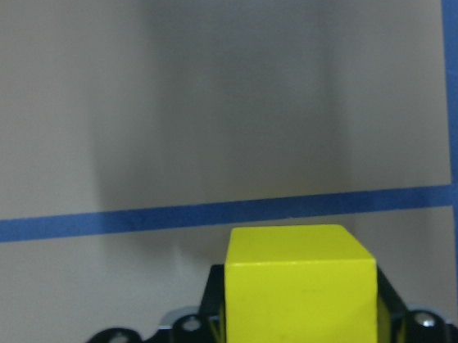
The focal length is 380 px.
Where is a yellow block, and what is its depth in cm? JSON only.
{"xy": [301, 282], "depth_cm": 12.3}
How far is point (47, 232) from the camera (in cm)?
16.6
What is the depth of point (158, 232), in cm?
16.9
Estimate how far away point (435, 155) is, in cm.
17.5
